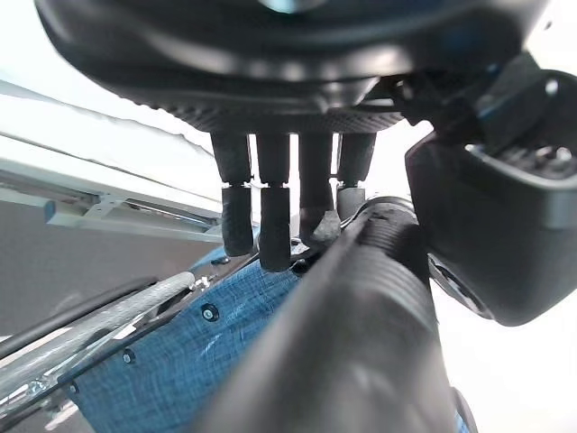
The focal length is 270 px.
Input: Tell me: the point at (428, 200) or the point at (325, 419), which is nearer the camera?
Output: point at (325, 419)
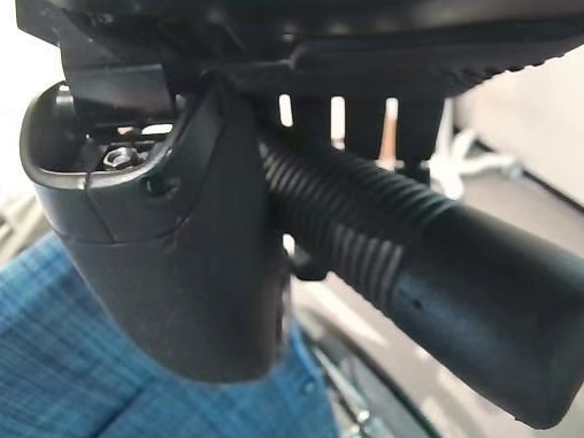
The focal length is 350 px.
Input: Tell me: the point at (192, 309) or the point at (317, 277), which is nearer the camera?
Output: point at (192, 309)
